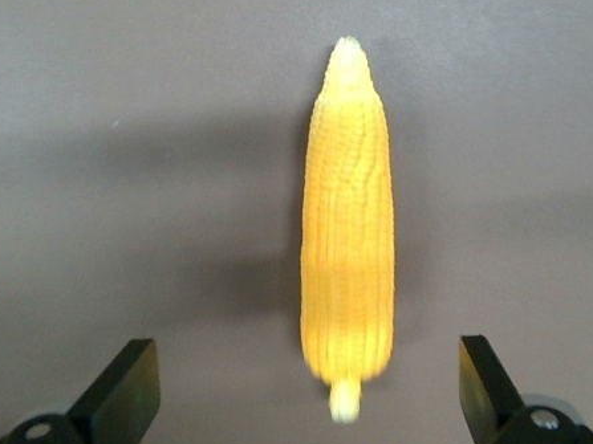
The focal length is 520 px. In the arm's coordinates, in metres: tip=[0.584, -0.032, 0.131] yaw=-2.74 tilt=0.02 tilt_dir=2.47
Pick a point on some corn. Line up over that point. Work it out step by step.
Corn: pixel (348, 204)
Going straight down, the gripper lands at: (318, 253)
Offset right in the image ≈ 0.014 m
Offset up in the image ≈ 0.026 m
Image right, in the arm's axes = (cos(yaw), sin(yaw)) = (cos(-2.74), sin(-2.74)) = (-0.920, -0.391)
Image up, in the arm's axes = (-sin(yaw), cos(yaw)) = (0.391, -0.920)
Move = offset right × image right + offset up × image up = 0.014 × (-0.920, -0.391) + 0.026 × (0.391, -0.920) = (-0.003, -0.029) m
New position = tip + move = (0.584, -0.032) + (-0.003, -0.029) = (0.581, -0.061) m
Length of the move = √((-0.003)² + (-0.029)²) = 0.029 m
Lined up before moving (within 0.02 m)? 0.029 ≥ 0.02, so no
